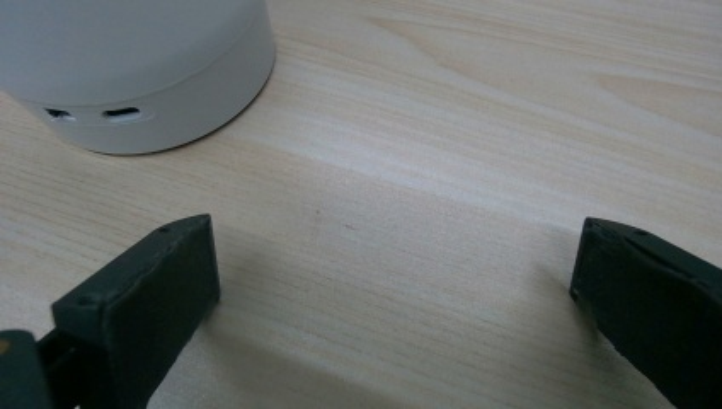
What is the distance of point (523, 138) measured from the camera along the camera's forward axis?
12.1cm

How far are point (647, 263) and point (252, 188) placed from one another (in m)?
0.097

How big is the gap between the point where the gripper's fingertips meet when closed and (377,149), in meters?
0.025

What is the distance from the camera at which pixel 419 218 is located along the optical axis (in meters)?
0.107

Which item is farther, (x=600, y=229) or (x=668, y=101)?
(x=668, y=101)

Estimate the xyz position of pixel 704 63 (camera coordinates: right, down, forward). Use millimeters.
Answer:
(128, -52, 137)

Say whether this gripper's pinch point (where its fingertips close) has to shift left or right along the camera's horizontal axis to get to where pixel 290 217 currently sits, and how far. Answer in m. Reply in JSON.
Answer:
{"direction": "left", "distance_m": 0.029}

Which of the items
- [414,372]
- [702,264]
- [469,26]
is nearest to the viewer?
[702,264]

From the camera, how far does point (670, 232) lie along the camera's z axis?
106 mm

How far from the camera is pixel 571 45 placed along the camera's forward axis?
141 millimetres

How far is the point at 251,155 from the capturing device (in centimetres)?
11.8

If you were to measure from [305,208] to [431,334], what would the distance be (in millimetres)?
49

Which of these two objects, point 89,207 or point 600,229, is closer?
point 600,229

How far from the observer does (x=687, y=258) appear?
0.065m

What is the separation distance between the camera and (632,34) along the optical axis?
0.144 meters

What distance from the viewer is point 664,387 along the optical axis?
0.213 feet

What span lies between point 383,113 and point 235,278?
0.070 meters

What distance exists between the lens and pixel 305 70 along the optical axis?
0.441 feet

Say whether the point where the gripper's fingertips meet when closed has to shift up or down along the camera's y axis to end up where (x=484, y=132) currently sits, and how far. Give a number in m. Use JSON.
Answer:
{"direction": "up", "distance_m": 0.030}

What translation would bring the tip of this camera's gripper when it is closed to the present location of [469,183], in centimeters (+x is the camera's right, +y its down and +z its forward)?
(2.4, -1.3, 0.1)

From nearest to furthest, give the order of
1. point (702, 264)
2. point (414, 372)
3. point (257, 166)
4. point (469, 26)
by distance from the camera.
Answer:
point (702, 264) → point (414, 372) → point (257, 166) → point (469, 26)

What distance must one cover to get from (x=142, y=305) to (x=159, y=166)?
0.069 m

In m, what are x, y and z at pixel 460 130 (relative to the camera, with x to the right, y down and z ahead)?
(0.033, -0.024, 0.122)

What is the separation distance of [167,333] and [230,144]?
0.226 ft

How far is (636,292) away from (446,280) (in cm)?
4.2

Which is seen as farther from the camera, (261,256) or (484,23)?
(484,23)

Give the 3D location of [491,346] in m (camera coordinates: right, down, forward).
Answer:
(0.033, 0.035, 0.092)
